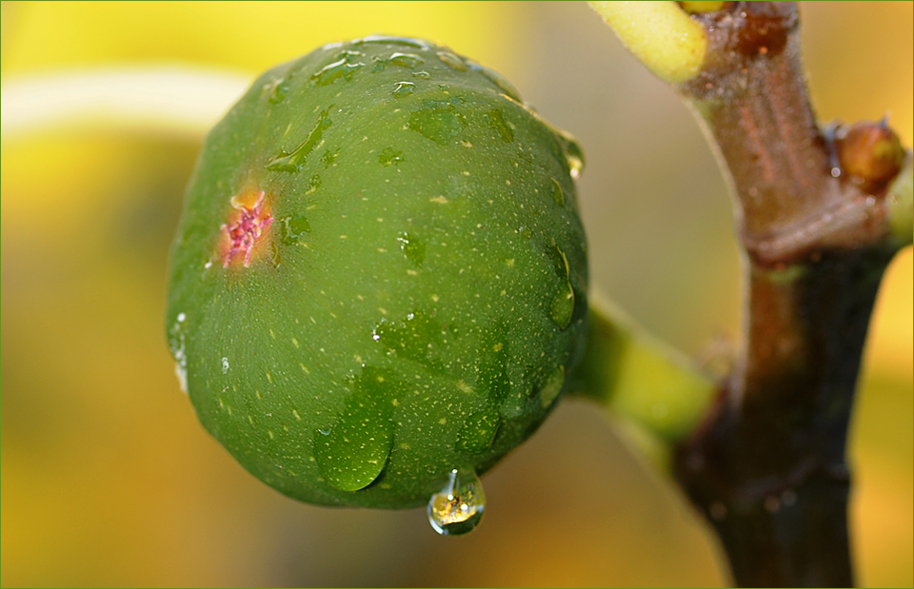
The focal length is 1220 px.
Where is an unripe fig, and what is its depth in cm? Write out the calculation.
Pixel: (376, 273)
Opposite edges: (334, 501), (422, 41)
Size in pixels = sqrt((422 - 334)**2 + (501 - 41)**2) = 468 px
Physical size ~ 3.7 cm
Depth = focal length * physical size / size in pixels = 1220 * 3.7 / 468 = 9.6 cm
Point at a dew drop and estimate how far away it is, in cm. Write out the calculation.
Pixel: (360, 432)
Opposite edges: (337, 488), (386, 370)
Size in pixels = sqrt((386 - 337)**2 + (488 - 370)**2) = 128 px
Physical size ~ 1.0 cm
Depth = focal length * physical size / size in pixels = 1220 * 1.0 / 128 = 9.5 cm
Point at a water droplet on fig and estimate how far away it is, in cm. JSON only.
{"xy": [562, 293], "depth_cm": 9.9}
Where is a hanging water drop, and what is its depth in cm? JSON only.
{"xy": [457, 504], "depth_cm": 10.2}
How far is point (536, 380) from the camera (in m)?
0.10
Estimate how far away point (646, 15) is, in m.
0.09
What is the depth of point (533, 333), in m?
0.10
